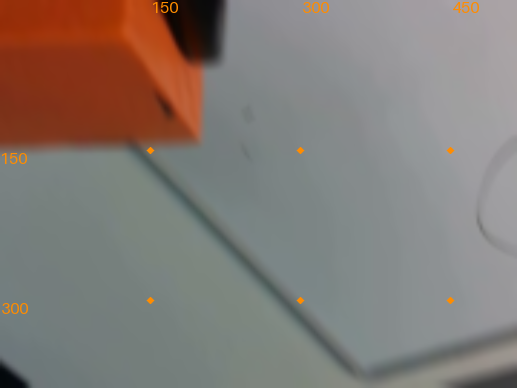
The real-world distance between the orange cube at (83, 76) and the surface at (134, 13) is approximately 0.5 inches.
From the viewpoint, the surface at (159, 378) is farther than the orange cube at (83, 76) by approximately 29.4 inches.
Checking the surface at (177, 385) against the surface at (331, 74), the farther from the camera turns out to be the surface at (177, 385).
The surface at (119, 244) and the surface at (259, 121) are 10.0 inches apart.
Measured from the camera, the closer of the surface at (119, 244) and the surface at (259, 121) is the surface at (259, 121).
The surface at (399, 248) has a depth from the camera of 23.0 inches.
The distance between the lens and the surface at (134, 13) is 3.3 inches.
